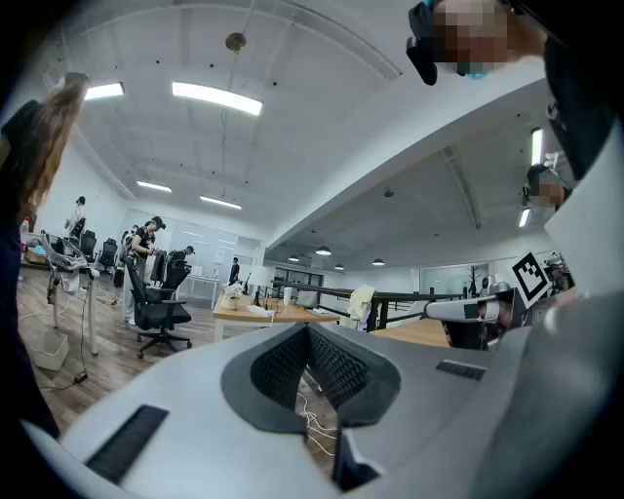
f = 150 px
Q: Check which of point (201, 204) and point (390, 211) is farther from the camera. Tell me briefly.
A: It's point (201, 204).
Q: So how far away from us is point (218, 143) in this picture? Tell me briefly.
A: Somewhere near 2.61 m.
Q: How far off is point (281, 130) from whoever took this picture? Tell me briefly.
A: I'd say 2.33 m.
Q: does point (317, 224) exceed 10 m in distance from the camera
(yes/no)
A: No.
Q: So how far away from us is point (252, 299) in this picture? Tell me briefly.
A: I'd say 1.49 m.
